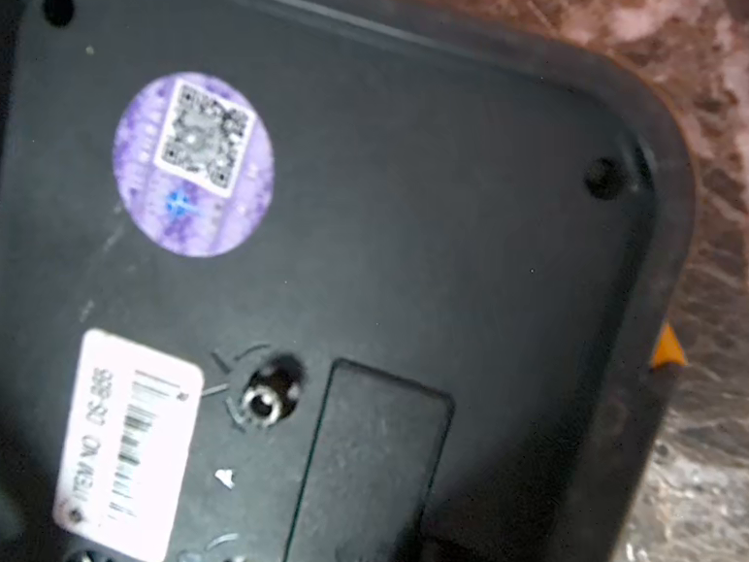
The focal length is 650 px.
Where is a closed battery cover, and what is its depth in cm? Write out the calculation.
Location: (354, 513)
Endpoints: (291, 531), (390, 560)
Apparent size = sqrt((390 - 291)**2 + (560 - 531)**2) = 103 px
True size ~ 1.5 cm
Depth = focal length * true size / apparent size = 650 * 1.5 / 103 = 9.5 cm
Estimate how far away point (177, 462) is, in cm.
9.8
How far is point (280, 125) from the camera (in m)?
0.088
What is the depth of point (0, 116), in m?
0.093
